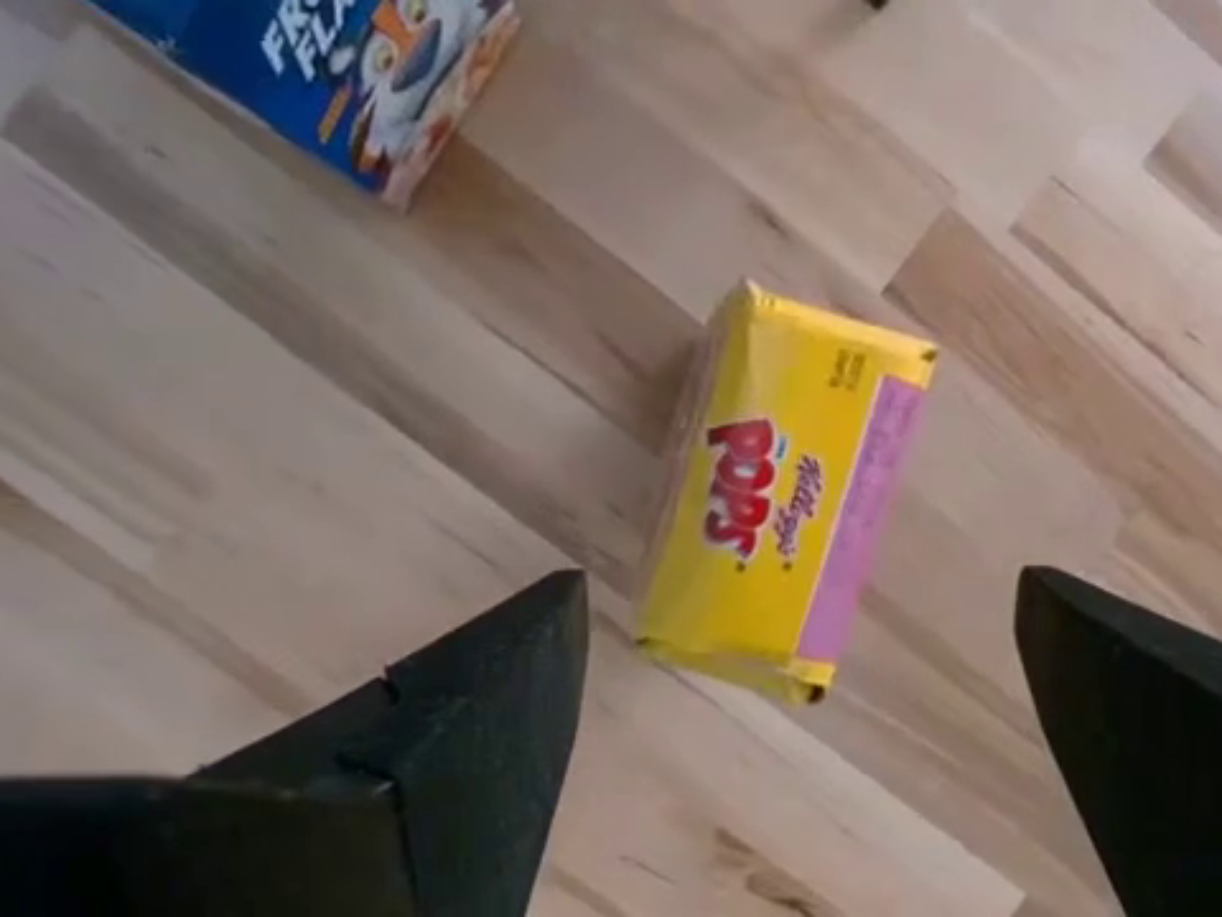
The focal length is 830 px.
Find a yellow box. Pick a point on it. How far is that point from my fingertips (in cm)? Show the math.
Where the fingertips would meet: pixel (813, 601), depth ≈ 10.9 cm
Yellow box: pixel (780, 490), depth ≈ 15.0 cm
Ahead = object depth - fingertip depth = 15.0 - 10.9 = 4.1 cm
Right of the fingertips ≈ -0.2 cm
Down from the fingertips ≈ -1.3 cm
Distance = sqrt(ahead^2 + right^2 + down^2) = sqrt(4.1^2 + (-0.2)^2 + (-1.3)^2) = 4.3 cm
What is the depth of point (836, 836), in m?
0.289
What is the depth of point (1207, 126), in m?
0.281
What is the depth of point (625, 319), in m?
0.272
